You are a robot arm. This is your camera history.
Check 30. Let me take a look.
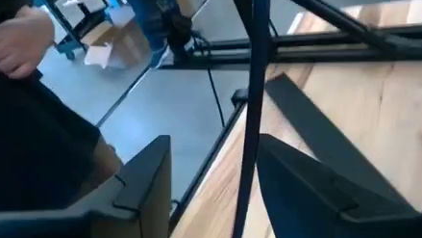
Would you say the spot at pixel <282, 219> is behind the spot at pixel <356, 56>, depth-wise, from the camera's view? No
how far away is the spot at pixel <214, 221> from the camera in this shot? 459 millimeters
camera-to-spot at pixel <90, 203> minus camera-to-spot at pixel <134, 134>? -2034 millimeters
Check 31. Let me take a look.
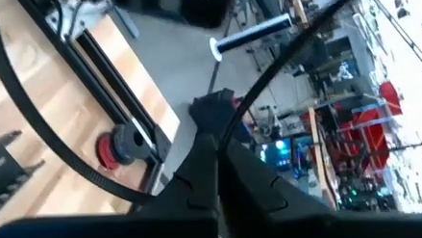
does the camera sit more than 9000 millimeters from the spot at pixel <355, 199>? No
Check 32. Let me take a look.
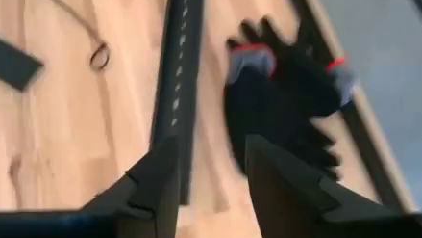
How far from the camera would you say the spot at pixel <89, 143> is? 400 millimeters
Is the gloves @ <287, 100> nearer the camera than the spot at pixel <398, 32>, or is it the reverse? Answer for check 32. The gloves @ <287, 100>
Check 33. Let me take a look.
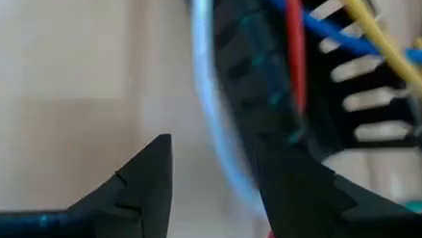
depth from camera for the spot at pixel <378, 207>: 65 millimeters
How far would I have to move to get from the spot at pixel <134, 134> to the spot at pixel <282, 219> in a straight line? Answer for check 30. 2082 millimeters
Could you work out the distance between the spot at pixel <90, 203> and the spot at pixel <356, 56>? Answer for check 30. 576 millimeters
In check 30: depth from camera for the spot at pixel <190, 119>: 1961 millimeters
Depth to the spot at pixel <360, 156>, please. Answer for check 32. 416 millimeters
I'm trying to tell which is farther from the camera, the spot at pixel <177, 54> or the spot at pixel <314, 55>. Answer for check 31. The spot at pixel <314, 55>
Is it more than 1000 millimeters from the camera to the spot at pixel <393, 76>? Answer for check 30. No
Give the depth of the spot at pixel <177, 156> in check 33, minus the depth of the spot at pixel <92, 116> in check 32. -280 millimeters
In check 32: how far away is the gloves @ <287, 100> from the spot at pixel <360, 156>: 119 millimeters
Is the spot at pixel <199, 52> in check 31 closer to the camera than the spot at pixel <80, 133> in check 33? No
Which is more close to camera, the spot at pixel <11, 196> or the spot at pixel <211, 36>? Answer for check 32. The spot at pixel <11, 196>
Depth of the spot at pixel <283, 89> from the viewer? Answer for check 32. 407 millimeters
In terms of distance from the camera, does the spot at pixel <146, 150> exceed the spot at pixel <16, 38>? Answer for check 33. No
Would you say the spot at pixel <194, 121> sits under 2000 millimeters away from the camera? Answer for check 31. No
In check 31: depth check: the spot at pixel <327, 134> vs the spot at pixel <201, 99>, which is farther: The spot at pixel <327, 134>
